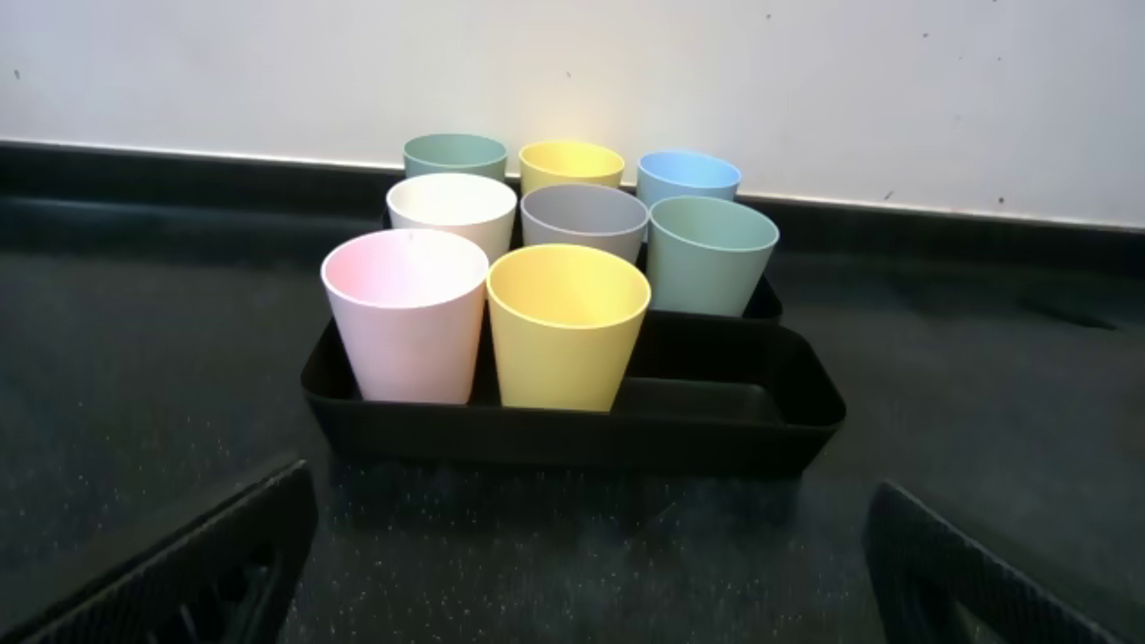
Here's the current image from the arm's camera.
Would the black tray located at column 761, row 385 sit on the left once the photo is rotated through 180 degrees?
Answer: Yes
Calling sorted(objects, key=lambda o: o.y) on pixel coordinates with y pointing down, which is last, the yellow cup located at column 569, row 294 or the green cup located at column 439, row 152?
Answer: The yellow cup
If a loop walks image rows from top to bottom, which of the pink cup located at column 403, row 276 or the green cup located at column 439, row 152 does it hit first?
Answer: The green cup
